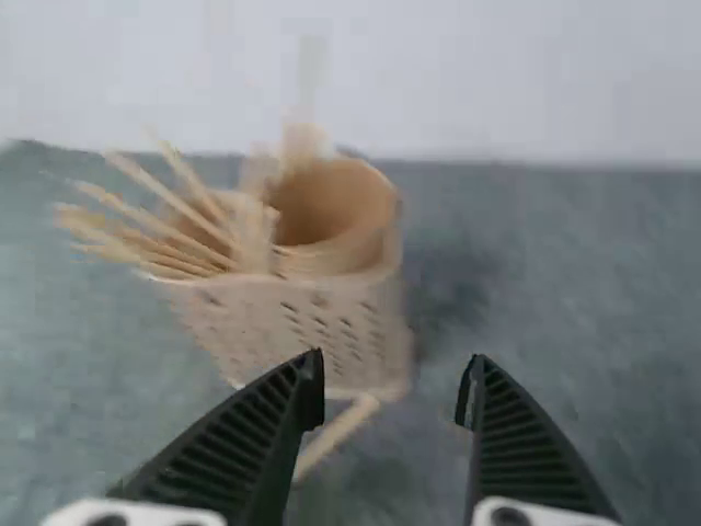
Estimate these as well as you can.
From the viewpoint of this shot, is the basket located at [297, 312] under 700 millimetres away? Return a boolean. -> true
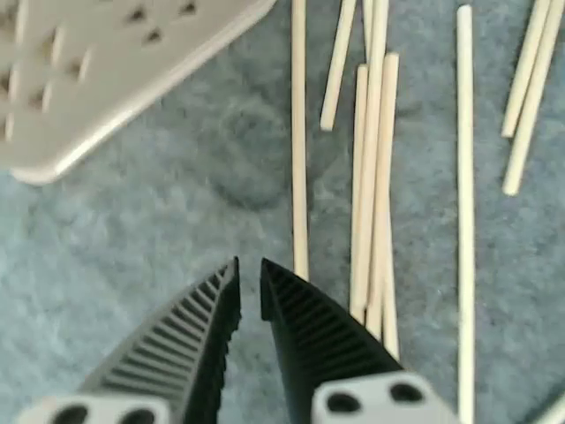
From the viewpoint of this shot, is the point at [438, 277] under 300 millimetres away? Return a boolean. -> true
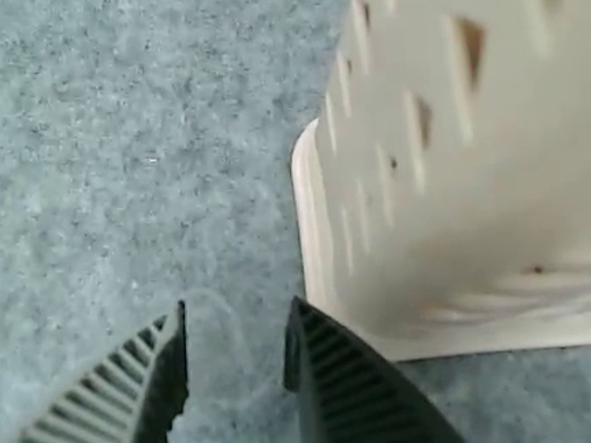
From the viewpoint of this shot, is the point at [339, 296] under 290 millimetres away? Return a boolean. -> true
